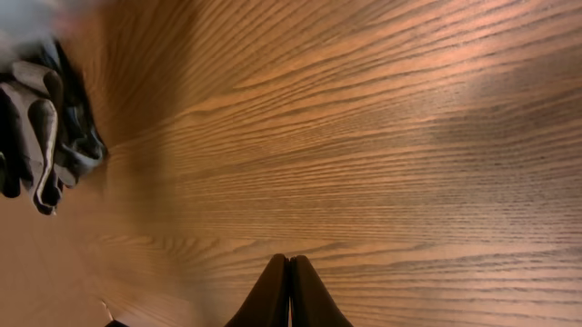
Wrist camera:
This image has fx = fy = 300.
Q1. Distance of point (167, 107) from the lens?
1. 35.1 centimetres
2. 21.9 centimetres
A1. 1

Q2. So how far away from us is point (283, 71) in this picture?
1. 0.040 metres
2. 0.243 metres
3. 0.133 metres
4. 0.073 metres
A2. 2

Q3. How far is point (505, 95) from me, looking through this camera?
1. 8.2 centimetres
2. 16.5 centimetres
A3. 2

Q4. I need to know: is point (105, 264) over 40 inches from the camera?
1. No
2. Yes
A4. 1

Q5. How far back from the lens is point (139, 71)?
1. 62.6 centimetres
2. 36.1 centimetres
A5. 2

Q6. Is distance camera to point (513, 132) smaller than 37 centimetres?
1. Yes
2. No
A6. 1

